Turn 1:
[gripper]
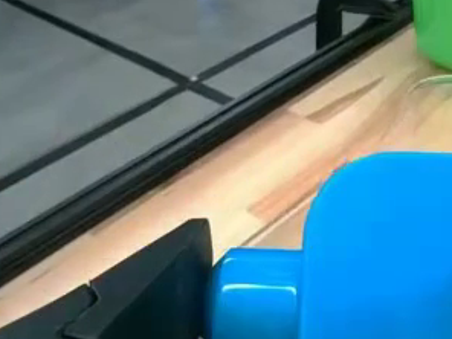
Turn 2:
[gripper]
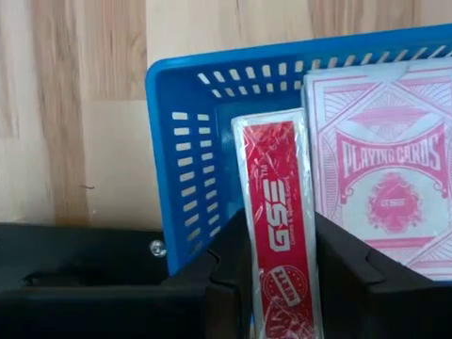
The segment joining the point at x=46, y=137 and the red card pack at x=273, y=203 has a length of 181 millimeters.
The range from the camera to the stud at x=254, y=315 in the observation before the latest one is 95 millimeters.
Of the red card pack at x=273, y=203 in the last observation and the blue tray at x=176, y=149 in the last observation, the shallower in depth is the red card pack.
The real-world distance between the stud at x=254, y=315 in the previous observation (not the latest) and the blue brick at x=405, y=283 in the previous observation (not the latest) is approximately 29 millimeters.
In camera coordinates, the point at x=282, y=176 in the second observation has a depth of 80 millimeters.
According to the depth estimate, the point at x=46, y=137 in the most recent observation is 206 millimeters from the camera.
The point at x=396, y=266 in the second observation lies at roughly 61 millimeters from the camera.
